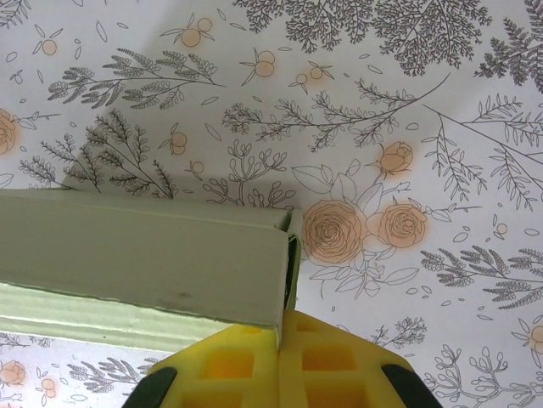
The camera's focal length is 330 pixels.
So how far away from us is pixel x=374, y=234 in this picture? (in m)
0.197 meters
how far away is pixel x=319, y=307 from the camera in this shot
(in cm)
20.3 centimeters
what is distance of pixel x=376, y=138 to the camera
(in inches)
7.6 inches
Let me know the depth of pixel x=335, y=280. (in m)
0.201 meters
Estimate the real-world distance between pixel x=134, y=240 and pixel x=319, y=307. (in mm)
135 millimeters
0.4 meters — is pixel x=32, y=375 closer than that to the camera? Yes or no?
yes
